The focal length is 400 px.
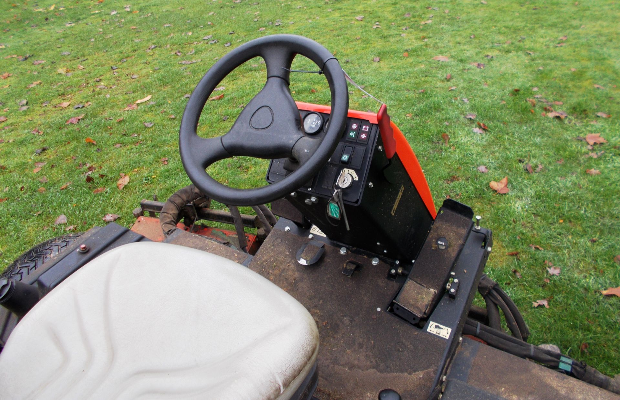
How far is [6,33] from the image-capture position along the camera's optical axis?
7352mm

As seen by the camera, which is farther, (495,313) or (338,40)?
(338,40)

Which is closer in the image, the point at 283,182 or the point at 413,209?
the point at 283,182

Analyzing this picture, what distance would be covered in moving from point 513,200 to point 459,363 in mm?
1879

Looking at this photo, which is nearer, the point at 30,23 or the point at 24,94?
the point at 24,94

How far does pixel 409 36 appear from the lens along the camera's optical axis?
211 inches

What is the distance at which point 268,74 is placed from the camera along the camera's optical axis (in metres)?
1.44

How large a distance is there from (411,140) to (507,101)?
1.15 meters

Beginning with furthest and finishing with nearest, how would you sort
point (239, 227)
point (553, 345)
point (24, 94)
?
point (24, 94) → point (239, 227) → point (553, 345)

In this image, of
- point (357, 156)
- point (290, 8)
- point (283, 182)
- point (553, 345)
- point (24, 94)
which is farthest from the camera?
point (290, 8)

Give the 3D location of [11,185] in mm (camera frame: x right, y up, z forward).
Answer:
(-2685, 128, 3607)

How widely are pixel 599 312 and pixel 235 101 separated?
3664mm

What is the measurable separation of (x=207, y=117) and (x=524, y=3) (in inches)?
195

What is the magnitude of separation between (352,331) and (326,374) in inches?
7.6

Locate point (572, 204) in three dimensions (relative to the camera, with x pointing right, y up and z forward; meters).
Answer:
(1.87, -0.03, 2.86)

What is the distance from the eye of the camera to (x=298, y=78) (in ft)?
15.4

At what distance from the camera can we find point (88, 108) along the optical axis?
15.2 ft

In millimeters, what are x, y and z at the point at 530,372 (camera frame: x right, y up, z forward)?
(744, -584, 1356)

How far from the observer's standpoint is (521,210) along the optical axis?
2850mm

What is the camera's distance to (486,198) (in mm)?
2992

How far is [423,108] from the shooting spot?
391cm

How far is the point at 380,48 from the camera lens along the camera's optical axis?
203 inches

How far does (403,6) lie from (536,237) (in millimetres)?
4875
